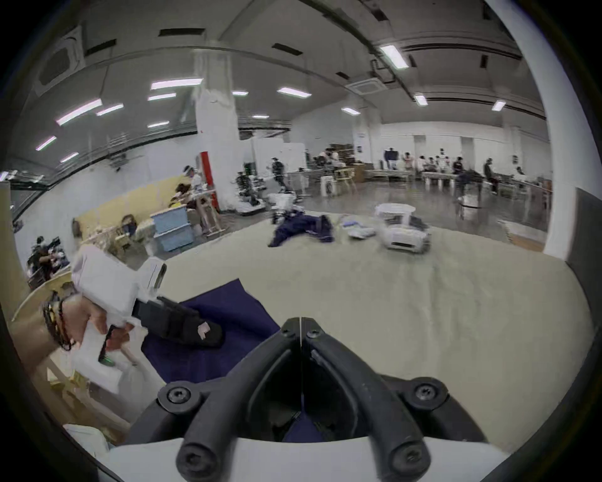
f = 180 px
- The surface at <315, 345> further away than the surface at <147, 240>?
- no
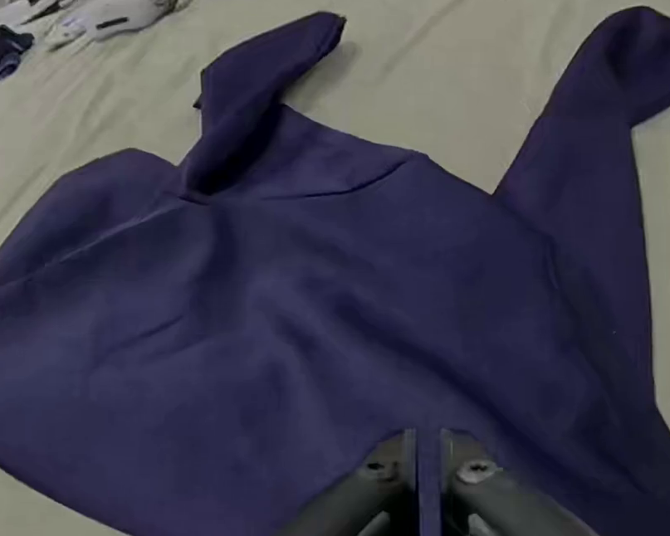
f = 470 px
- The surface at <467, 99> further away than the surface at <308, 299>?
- yes
